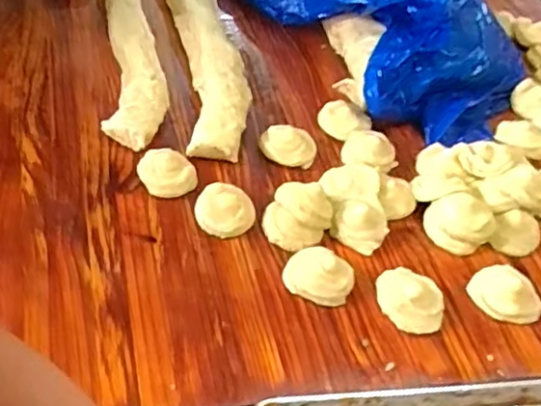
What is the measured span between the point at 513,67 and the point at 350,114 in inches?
13.89

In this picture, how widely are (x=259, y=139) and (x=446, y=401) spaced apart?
443 millimetres

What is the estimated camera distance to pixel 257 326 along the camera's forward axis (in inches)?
30.00

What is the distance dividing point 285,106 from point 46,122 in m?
0.429

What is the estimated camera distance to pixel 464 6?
1.212m

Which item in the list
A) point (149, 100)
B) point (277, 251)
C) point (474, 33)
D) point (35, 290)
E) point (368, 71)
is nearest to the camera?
point (35, 290)

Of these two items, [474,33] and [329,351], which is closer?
[329,351]

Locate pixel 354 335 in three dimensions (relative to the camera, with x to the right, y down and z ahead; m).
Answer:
(0.101, 0.163, 0.785)

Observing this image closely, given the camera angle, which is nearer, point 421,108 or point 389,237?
point 389,237

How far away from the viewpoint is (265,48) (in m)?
1.166

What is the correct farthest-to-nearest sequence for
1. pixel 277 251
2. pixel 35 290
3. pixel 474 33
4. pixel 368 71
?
pixel 474 33 → pixel 368 71 → pixel 277 251 → pixel 35 290

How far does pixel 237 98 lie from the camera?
100.0 cm

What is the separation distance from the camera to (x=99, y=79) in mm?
983

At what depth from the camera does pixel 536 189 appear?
0.962m

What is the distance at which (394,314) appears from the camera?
0.801 metres

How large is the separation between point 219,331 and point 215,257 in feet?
0.381

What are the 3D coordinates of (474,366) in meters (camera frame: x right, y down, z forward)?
(0.245, 0.201, 0.798)

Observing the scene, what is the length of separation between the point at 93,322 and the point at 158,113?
1.171ft

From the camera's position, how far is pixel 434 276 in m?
0.875

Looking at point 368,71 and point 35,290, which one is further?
point 368,71

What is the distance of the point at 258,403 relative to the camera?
0.679m

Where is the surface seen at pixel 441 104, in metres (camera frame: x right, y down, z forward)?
(0.275, -0.161, 1.092)

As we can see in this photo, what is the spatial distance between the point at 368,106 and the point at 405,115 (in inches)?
2.58
